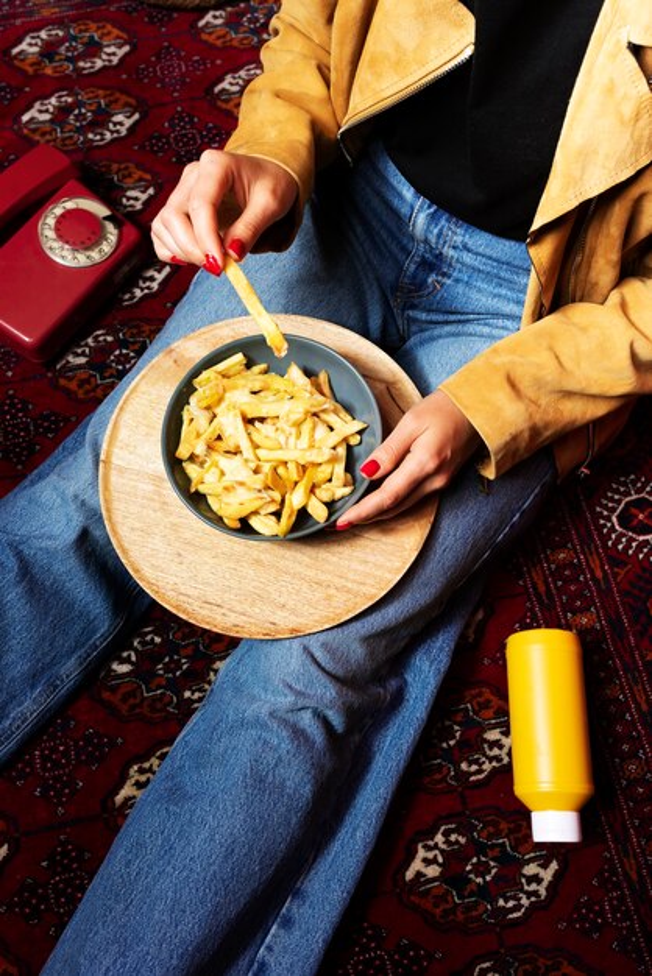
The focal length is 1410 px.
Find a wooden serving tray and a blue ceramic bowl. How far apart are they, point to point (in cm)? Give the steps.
Wooden serving tray: at (225, 558), depth ≈ 110.6 cm
Blue ceramic bowl: at (311, 367), depth ≈ 113.6 cm
Difference in the image plane ≈ 16.7 cm
Depth difference = 113.6 − 110.6 = 3.0 cm
Total distance = √(difference in the image plane² + depth difference²) = √(16.7² + 3.0²) = 17.0 cm
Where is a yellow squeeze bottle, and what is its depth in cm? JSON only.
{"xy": [549, 730], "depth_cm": 124.8}
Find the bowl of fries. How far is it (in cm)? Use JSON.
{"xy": [270, 438], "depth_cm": 108.9}
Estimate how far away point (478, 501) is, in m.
1.155
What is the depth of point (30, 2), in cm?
167.5
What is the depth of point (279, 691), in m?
1.135
